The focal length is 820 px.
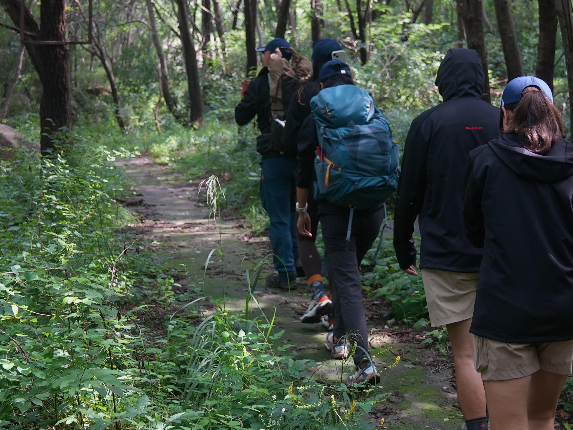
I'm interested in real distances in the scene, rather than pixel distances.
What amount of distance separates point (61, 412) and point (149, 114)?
2292 cm

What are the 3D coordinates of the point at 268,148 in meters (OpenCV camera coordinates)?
(-0.13, -0.53, 6.57)

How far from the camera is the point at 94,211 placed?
845 cm

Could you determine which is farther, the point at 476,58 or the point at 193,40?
the point at 193,40

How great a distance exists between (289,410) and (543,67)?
4163mm

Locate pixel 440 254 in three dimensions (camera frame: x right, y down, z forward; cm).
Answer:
(77, 20, 404)

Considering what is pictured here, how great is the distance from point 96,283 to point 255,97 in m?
2.27

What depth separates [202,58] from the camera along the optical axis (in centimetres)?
2651

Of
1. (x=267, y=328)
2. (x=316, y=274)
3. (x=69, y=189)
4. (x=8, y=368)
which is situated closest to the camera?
(x=8, y=368)

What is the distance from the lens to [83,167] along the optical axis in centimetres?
982

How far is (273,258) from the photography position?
718cm

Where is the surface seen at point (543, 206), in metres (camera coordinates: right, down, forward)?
(0.99, -0.03, 3.08)

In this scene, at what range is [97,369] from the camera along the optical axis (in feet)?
12.2

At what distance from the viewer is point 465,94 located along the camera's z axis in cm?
428

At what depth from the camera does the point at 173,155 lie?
17843mm

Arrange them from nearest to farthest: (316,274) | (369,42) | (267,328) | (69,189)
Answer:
(267,328) < (316,274) < (69,189) < (369,42)

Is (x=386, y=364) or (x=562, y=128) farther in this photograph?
(x=386, y=364)

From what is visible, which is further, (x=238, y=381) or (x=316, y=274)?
(x=316, y=274)

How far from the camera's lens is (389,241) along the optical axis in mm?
8506

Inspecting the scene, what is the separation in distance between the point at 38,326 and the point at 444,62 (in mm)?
2678

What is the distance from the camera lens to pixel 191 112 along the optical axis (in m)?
21.9

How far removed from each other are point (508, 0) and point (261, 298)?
10.9 feet

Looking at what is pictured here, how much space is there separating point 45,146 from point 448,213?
781 cm
